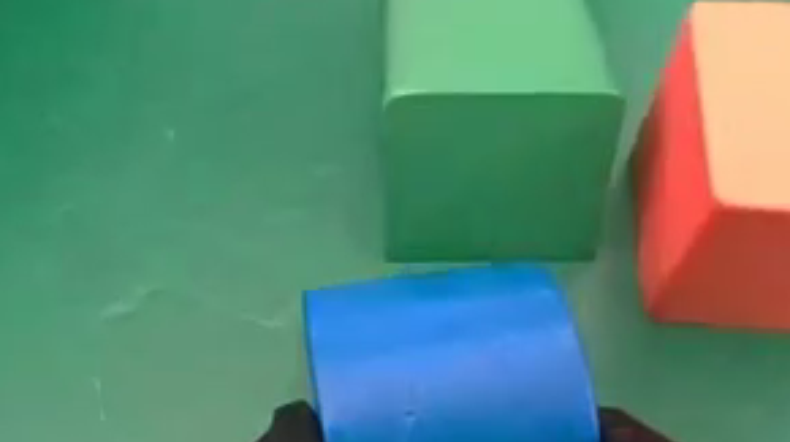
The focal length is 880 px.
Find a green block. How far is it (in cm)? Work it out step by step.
Pixel: (503, 98)
Edges: (386, 93), (617, 93)
Size in pixels = 617 - 386 = 231 px
Actual size ≈ 2.8 cm
Depth = focal length × actual size / size in pixels = 880 × 2.8 / 231 = 10.7 cm
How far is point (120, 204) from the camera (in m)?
0.137
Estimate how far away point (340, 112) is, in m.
0.144
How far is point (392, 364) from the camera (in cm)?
9.6
